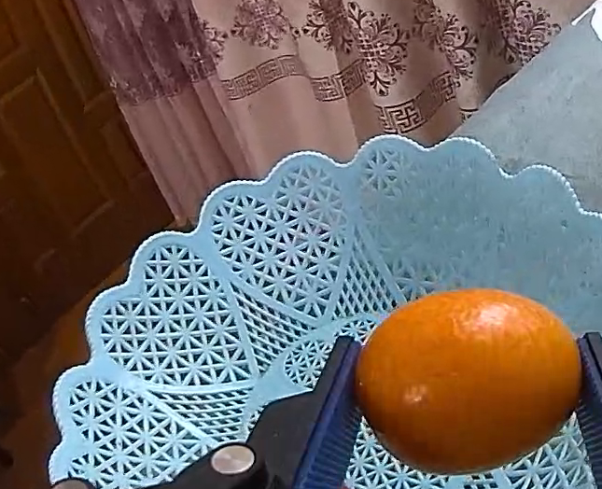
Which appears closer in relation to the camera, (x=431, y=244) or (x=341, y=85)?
(x=431, y=244)

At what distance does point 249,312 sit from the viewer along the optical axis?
271mm

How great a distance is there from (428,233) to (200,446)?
137mm

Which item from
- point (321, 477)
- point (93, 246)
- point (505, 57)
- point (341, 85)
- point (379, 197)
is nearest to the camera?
point (321, 477)

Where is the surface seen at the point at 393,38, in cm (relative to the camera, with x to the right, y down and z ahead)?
(12.3, -29.3, 77.6)

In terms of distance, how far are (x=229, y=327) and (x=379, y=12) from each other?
0.619m

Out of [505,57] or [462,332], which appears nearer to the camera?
[462,332]

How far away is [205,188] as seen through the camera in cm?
156.8

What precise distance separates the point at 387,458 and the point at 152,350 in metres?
0.113

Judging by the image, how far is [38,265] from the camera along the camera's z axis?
1.709 m

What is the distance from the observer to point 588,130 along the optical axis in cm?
28.0

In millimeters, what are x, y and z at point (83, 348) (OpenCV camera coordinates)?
(-676, 313, 1648)

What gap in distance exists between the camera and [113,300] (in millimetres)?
246

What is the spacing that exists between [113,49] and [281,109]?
20.09 inches

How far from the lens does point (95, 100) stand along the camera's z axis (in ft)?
5.402

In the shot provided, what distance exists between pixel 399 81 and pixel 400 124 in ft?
0.231

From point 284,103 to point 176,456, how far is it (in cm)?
110.7

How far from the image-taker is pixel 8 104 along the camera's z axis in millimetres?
1501

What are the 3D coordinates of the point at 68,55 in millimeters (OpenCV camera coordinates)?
(-721, -524, 1552)

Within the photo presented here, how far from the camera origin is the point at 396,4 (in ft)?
2.445

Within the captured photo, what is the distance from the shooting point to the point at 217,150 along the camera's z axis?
1519mm

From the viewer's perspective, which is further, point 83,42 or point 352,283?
point 83,42

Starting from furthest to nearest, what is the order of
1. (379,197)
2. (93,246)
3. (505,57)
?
(93,246)
(505,57)
(379,197)
